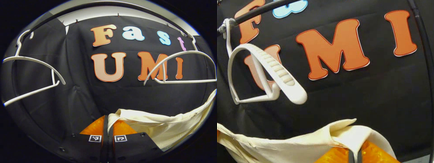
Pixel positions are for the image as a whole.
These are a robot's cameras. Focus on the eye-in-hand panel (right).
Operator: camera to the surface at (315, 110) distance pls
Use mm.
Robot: 895 mm
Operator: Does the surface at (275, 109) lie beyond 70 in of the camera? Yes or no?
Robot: No
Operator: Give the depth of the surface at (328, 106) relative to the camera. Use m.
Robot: 0.868 m
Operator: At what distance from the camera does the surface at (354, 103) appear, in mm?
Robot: 836 mm
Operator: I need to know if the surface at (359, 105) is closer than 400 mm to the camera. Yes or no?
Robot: No
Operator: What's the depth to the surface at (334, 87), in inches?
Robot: 32.5 in
